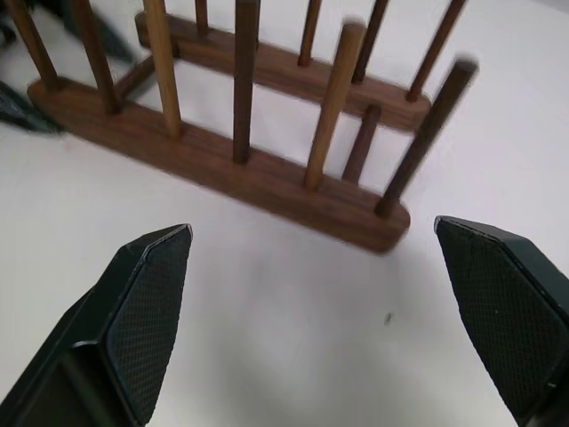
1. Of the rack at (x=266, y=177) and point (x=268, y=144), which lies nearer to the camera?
The rack at (x=266, y=177)
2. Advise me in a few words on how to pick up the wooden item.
Grip the base, not the pegs.
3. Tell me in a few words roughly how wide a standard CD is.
About 12 centimetres.
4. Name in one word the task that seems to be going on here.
Manipulation
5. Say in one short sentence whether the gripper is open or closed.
The gripper is open.
